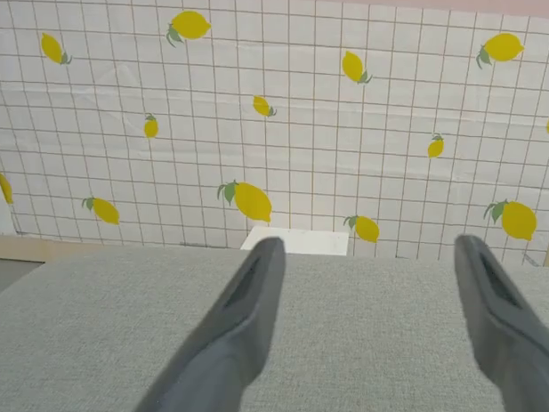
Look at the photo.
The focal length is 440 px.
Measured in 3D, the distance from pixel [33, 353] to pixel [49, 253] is 35.4 inches.
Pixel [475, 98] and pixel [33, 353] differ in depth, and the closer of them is pixel [33, 353].
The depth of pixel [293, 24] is 32.6 inches.
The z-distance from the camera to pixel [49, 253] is 45.8 inches.
